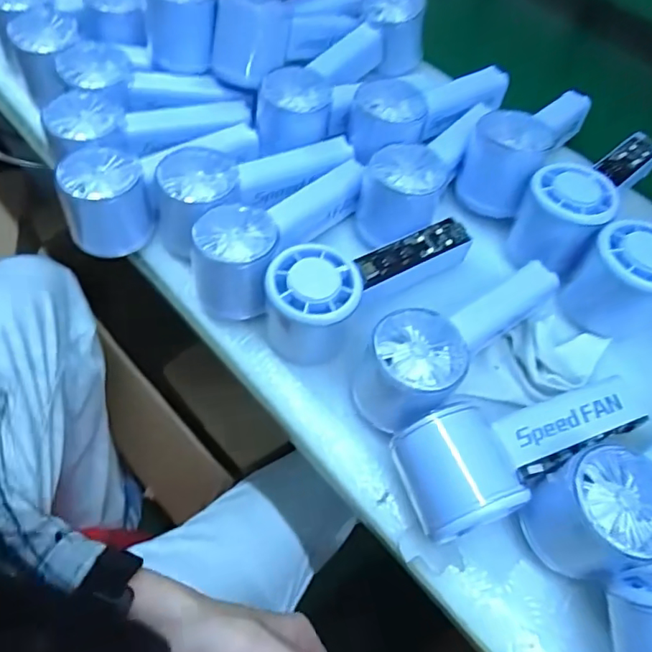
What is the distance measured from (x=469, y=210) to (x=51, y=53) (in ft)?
1.16

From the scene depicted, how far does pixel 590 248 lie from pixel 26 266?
1.866 feet

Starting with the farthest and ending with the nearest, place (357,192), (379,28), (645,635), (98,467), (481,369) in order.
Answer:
(98,467), (379,28), (357,192), (481,369), (645,635)

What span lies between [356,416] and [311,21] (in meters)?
0.34

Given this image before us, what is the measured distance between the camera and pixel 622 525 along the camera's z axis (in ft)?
0.82

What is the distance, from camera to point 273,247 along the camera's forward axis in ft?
1.07

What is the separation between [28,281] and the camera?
1.895 ft

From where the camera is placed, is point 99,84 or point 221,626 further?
point 99,84

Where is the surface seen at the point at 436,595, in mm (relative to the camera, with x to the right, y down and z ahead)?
(62, 150, 290)

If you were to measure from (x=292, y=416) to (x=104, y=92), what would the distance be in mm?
281

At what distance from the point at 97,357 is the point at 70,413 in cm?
8.2

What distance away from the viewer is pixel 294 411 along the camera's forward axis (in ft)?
1.12

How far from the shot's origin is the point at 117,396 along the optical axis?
74.1 centimetres

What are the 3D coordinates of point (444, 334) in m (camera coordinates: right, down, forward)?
(0.070, 0.005, 0.307)

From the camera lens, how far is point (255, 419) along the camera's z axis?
2.456 ft

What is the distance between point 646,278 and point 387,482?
198 millimetres

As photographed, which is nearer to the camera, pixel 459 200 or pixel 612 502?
pixel 612 502

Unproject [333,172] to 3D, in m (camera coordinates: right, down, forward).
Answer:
(0.006, -0.114, 0.387)

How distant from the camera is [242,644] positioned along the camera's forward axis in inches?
11.19

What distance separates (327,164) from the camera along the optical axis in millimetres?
394

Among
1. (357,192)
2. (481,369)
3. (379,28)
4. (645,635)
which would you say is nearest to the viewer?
(645,635)

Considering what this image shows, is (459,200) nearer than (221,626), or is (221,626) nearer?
(221,626)

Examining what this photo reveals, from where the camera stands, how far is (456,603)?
28.7 centimetres
